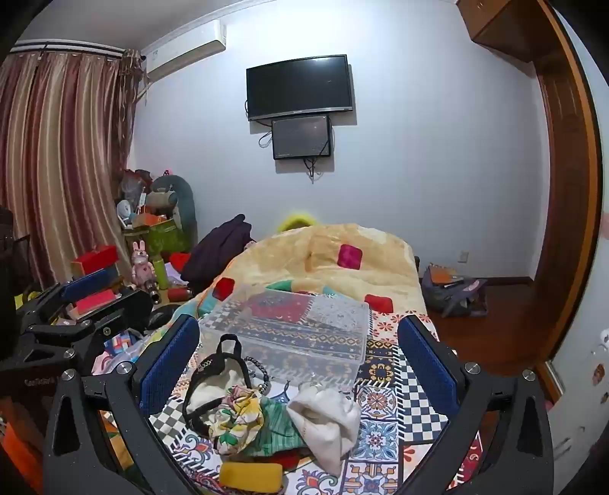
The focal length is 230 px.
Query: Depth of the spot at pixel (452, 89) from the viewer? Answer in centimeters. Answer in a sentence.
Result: From the lens, the spot at pixel (452, 89) is about 108.6 cm away.
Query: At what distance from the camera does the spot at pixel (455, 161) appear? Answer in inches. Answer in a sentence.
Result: In this image, the depth of the spot at pixel (455, 161) is roughly 50.6 in.
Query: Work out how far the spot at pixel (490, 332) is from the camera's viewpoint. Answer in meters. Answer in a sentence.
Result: The range from the camera to the spot at pixel (490, 332) is 1.030 m.
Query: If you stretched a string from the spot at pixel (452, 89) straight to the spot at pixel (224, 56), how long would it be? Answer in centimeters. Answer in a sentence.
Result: In the real scene, the spot at pixel (452, 89) and the spot at pixel (224, 56) are separated by 177.0 cm, point to point.
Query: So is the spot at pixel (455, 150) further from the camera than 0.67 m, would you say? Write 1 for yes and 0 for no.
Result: 1
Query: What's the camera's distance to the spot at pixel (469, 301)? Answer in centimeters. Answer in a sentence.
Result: The distance from the camera to the spot at pixel (469, 301) is 118.5 cm.
